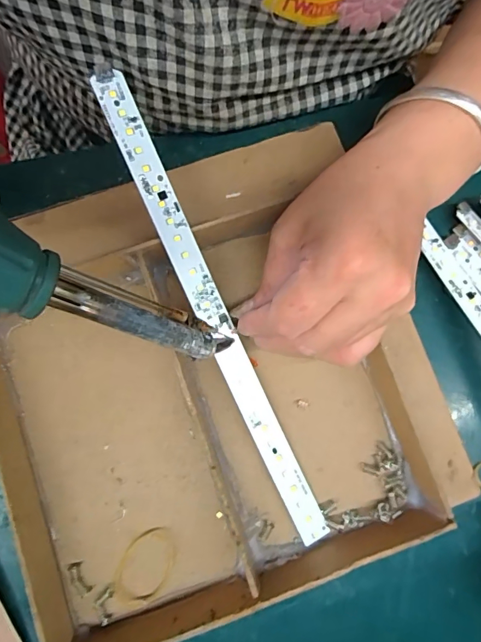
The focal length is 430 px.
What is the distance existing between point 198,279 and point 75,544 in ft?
0.56

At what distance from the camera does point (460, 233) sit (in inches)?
11.02

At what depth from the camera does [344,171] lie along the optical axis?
20.7 centimetres

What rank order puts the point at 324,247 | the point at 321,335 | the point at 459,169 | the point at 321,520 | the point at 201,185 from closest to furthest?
the point at 324,247 < the point at 321,335 < the point at 459,169 < the point at 321,520 < the point at 201,185

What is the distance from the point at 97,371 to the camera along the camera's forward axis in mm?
264

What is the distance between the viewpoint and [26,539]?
0.22 metres

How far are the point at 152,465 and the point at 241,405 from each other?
66 millimetres

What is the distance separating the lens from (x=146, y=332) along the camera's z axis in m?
0.19

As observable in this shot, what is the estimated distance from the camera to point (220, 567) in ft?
0.81

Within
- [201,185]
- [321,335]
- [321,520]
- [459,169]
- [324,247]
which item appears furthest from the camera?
[201,185]

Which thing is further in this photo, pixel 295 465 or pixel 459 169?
pixel 295 465

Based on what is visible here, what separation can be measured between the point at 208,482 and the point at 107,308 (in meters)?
0.13

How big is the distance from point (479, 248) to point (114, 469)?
0.882 ft

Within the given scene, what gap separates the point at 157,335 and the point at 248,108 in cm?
16.0

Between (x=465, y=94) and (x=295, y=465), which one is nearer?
(x=465, y=94)

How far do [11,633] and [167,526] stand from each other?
0.333ft

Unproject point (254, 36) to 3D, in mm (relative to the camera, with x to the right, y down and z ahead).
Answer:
(7, -147, 220)

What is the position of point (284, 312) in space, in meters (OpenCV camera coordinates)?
(0.020, -0.004, 0.197)

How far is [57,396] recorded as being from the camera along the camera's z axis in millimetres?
260

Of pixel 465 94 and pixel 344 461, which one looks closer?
pixel 465 94

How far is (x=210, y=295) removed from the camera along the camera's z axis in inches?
9.57

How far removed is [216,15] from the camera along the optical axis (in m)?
0.20

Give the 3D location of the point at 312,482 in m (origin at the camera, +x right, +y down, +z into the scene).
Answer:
(0.044, 0.097, 0.258)
